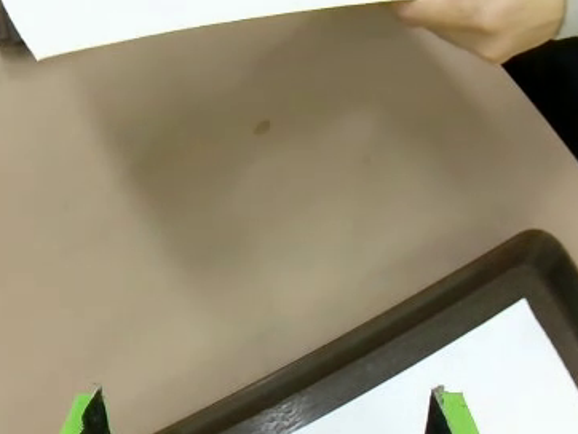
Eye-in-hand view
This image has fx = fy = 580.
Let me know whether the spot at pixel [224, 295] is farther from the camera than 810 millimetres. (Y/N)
N.
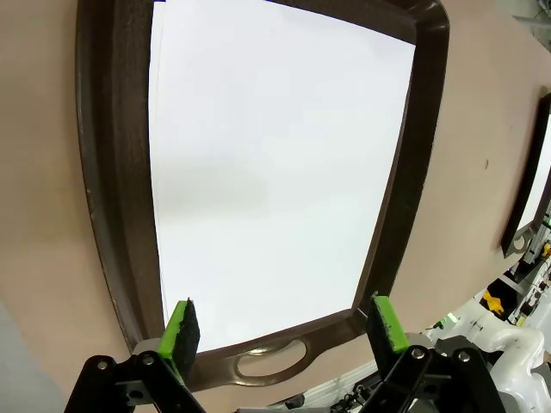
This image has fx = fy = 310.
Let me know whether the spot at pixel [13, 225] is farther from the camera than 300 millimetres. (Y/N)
N.
